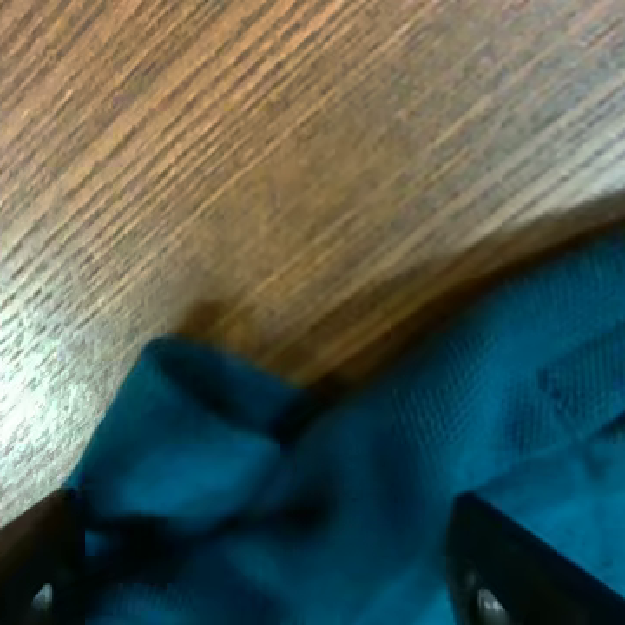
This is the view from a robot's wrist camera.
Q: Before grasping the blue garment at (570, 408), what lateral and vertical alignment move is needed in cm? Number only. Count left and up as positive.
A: [-5.0, 1.7]
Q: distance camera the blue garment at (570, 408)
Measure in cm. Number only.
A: 9.3
